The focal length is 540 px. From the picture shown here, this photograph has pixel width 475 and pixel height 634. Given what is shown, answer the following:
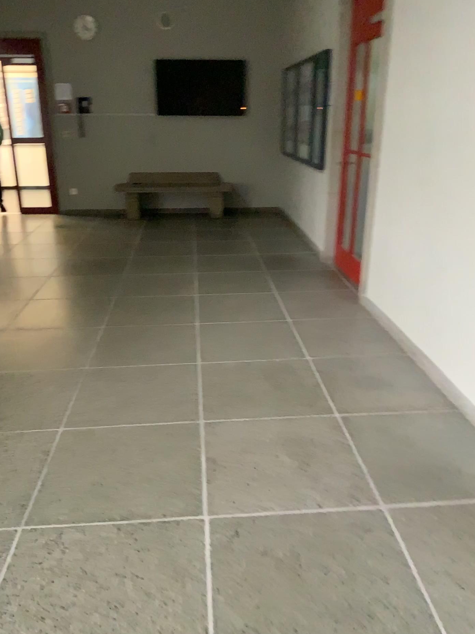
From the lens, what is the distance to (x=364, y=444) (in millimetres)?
2507

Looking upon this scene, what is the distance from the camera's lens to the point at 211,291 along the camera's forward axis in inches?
183

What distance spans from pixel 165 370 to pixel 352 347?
1.22 meters

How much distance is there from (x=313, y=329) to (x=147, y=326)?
46.4 inches

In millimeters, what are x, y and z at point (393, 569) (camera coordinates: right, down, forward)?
(521, 846, 1828)

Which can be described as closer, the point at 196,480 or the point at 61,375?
the point at 196,480

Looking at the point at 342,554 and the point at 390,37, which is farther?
the point at 390,37

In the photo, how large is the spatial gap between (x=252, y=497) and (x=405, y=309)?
1.90 meters

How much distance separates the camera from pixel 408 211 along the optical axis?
11.3 ft

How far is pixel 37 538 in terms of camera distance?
1.95 meters

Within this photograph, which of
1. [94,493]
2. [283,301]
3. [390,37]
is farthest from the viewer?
[283,301]

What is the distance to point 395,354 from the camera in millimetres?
3437

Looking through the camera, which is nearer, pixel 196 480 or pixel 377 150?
pixel 196 480

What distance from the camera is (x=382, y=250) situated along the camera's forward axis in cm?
384

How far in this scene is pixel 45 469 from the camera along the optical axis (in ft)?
7.63

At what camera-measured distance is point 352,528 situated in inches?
78.9

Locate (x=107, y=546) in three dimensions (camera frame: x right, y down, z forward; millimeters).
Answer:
(-460, 809, 1915)

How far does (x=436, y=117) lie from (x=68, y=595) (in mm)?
2900

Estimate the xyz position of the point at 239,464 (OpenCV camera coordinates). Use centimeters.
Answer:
(1, 64, 236)

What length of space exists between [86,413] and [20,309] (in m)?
1.81

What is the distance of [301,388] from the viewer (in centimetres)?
301

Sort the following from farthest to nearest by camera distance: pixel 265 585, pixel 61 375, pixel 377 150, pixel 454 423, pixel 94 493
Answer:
pixel 377 150
pixel 61 375
pixel 454 423
pixel 94 493
pixel 265 585

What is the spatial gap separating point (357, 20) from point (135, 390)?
10.5 feet
